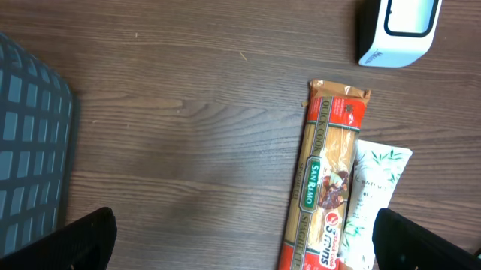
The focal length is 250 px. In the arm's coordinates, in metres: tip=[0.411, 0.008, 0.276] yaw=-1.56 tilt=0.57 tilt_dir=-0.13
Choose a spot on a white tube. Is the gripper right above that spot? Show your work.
White tube: at (381, 160)
Where the gripper would land: (224, 176)
Error right in the image ≈ 0.231 m
Error up in the image ≈ 0.028 m
Image right, in the arm's axes = (cos(yaw), sin(yaw)) = (cos(-1.56), sin(-1.56)) = (0.011, -1.000)
Image up, in the arm's axes = (-sin(yaw), cos(yaw)) = (1.000, 0.011)
Move = error right × image right + error up × image up = 0.231 × (0.011, -1.000) + 0.028 × (1.000, 0.011) = (0.031, -0.231) m
Target = tip + move = (0.411, 0.008) + (0.031, -0.231) = (0.442, -0.223) m
Distance to move = √(0.031² + (-0.231)²) = 0.233 m
Lined up (within 0.02 m)? 0.233 ≥ 0.02, so no
